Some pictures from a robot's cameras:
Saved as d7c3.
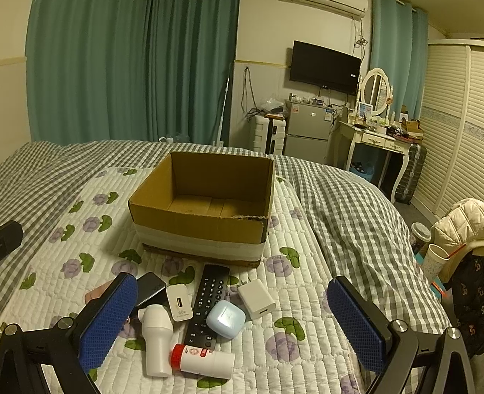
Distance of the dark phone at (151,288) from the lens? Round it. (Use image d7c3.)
29 centimetres from the camera.
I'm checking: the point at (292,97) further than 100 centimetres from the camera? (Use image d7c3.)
yes
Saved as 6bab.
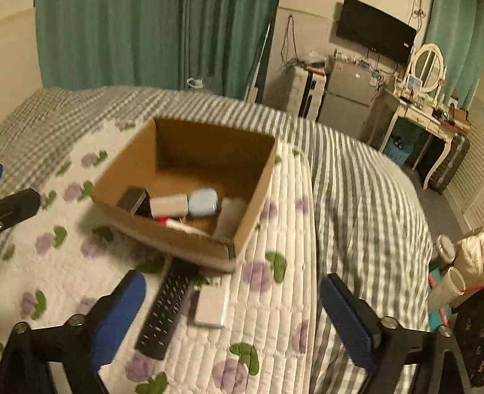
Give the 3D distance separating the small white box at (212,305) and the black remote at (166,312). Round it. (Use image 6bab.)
Estimated: 6 centimetres.
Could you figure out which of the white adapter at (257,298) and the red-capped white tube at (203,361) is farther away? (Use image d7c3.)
Looks like the white adapter.
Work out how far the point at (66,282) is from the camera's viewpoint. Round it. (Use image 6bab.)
I'd estimate 25 centimetres.
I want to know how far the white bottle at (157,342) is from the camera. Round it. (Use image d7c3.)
Roughly 23 centimetres from the viewpoint.
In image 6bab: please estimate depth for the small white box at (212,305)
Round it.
Around 26 centimetres.
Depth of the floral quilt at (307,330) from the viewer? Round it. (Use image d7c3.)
It's about 27 centimetres away.
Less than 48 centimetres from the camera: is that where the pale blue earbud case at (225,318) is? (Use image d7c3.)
yes
